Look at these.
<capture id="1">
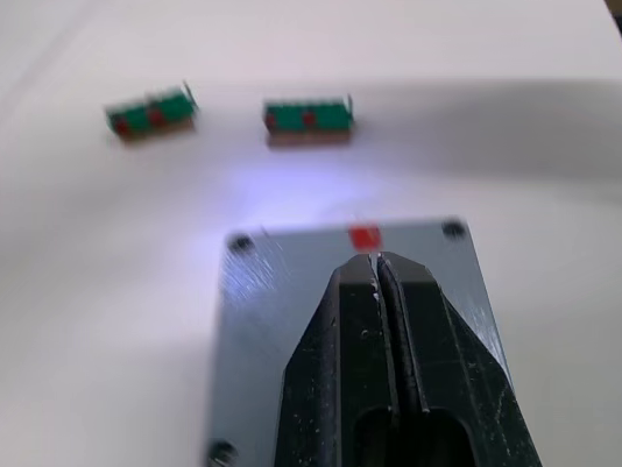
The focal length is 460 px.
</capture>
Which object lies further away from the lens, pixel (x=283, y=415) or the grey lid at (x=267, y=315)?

grey lid at (x=267, y=315)

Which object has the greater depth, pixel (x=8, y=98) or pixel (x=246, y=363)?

pixel (x=8, y=98)

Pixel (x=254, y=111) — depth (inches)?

10.8

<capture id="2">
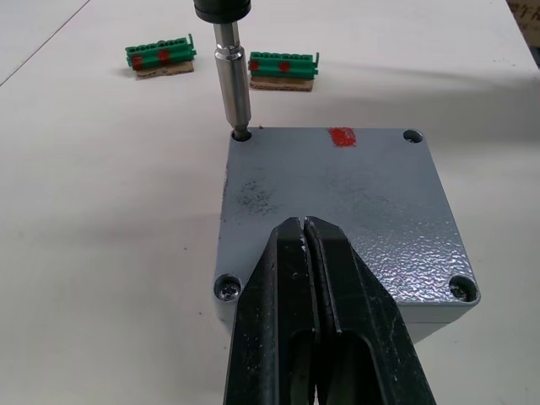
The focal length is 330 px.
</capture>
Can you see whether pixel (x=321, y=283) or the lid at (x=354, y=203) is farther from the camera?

lid at (x=354, y=203)

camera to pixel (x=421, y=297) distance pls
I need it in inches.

3.8

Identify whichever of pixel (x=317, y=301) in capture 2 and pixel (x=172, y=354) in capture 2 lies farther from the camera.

pixel (x=172, y=354) in capture 2

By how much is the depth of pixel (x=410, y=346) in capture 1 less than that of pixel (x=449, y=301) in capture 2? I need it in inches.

1.3

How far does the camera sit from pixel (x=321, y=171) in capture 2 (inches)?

4.7

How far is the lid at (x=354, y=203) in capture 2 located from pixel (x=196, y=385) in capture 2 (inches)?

3.6

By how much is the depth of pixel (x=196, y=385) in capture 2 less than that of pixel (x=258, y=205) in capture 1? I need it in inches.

4.1

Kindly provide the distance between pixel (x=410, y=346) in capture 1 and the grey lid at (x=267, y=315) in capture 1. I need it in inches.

2.6

